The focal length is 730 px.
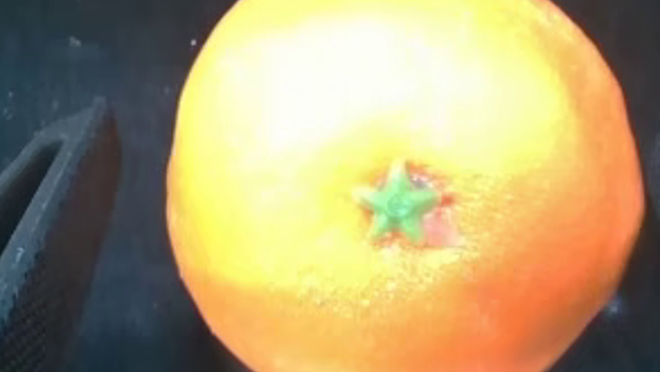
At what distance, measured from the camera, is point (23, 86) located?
0.148 metres

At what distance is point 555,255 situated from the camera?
0.096 m

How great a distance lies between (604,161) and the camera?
0.322 ft

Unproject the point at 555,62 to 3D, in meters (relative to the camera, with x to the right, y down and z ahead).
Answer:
(0.030, -0.016, 0.096)

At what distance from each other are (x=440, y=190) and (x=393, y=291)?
1.4 centimetres

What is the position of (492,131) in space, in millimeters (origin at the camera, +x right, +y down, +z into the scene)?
(20, -7, 92)

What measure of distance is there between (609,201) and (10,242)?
7.9 centimetres

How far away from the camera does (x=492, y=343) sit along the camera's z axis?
9.9 centimetres

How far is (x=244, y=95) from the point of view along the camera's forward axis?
9.8 cm

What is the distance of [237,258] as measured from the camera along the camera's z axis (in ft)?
0.322

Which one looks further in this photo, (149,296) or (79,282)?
(149,296)

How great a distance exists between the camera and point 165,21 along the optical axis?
145 millimetres

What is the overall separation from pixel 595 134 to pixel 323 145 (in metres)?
0.036

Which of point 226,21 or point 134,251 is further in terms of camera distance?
point 134,251

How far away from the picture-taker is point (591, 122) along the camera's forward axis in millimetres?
96

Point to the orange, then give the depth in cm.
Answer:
(399, 181), 9.3 cm

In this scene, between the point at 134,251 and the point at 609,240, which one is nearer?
the point at 609,240

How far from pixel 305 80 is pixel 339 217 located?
0.060ft
